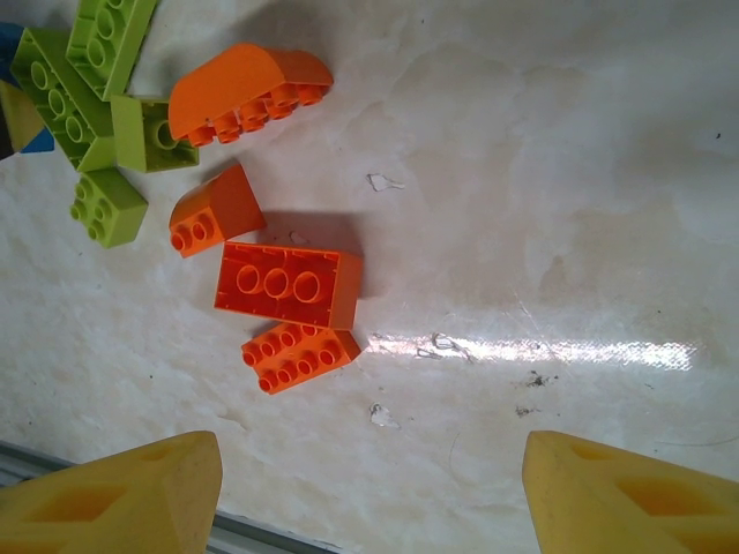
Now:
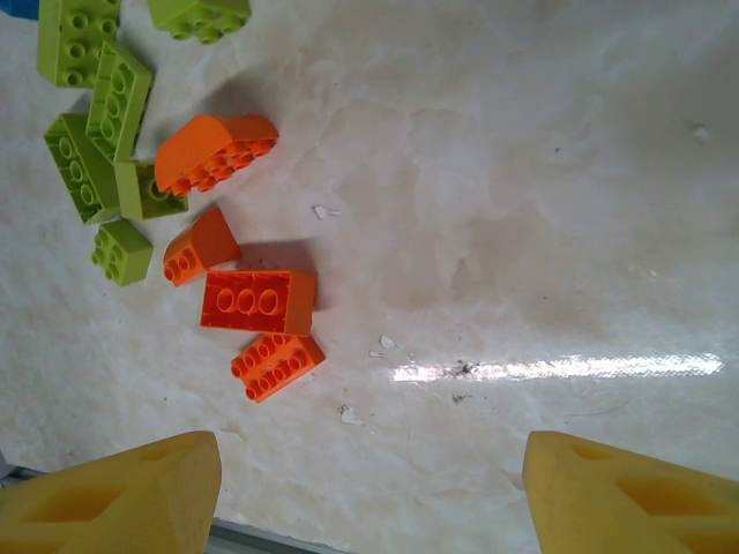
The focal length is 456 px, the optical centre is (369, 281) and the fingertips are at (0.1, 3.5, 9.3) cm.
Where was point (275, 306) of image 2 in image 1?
[316, 293]
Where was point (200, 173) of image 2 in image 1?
[229, 121]
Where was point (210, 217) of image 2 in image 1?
[231, 176]
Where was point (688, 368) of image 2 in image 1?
out of view
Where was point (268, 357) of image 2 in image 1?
[292, 346]
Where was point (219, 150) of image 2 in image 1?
[265, 93]
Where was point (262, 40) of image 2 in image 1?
out of view
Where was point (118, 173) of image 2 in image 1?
[115, 111]
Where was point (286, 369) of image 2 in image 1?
[314, 363]
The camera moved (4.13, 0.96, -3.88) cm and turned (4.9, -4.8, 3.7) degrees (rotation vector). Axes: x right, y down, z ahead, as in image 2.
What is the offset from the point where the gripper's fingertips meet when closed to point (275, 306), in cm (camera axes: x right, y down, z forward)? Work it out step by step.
Same point in image 1: (316, 293)
Lens distortion: small
With the camera's turn undone = (316, 293) rotated by (-4.9, 4.8, -3.7) degrees = (356, 334)
Shift in x = 356 − 275 = 81 px
Pixels from centre = 356 − 369 = -13 px
Depth = (focal length × move right − pixels from centre × move ahead) / shift = (456 × 4.13 − (-13) × (-3.88)) / 81 = (1883.28 − 50.44) / 81 = 1832.84 / 81 = 22.6 cm
Right of the camera = (x − centre x) × depth / focal length = (275 − 369) × 22.6 / 456 = -4.7 cm
Down from the camera = (y − centre y) × depth / focal length = (306 − 281) × 22.6 / 456 = 1.2 cm
From the fingertips = (right, down, depth) − fingertips = (-4.7, 1.2, 22.6) − (0.1, 3.5, 9.3) = (-4.8, -2.3, 13.3) cm
Would the fingertips close on that exact spot? no
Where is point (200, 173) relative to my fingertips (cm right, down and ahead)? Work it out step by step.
Same point in image 1: (229, 121)
Lens distortion: small
With the camera's turn undone = (229, 121) rotated by (-4.9, 4.8, -3.7) degrees = (264, 174)
Shift in x = 264 − 200 = 64 px
Pixels from centre = 264 − 369 = -105 px
Depth = (focal length × move right − pixels from centre × move ahead) / shift = (456 × 4.13 − (-105) × (-3.88)) / 64 = (1883.28 − 407.4) / 64 = 1475.88 / 64 = 23.1 cm
Right of the camera = (x − centre x) × depth / focal length = (200 − 369) × 23.1 / 456 = -8.6 cm
Down from the camera = (y − centre y) × depth / focal length = (173 − 281) × 23.1 / 456 = -5.5 cm
From the fingertips = (right, down, depth) − fingertips = (-8.6, -5.5, 23.1) − (0.1, 3.5, 9.3) = (-8.7, -9.0, 13.8) cm
Would the fingertips close on that exact spot? no
